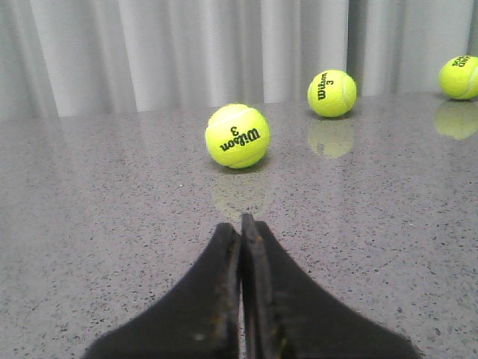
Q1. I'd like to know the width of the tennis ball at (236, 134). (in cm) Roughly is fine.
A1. approx. 7 cm

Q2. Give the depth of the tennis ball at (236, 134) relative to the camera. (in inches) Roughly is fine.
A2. approx. 14 in

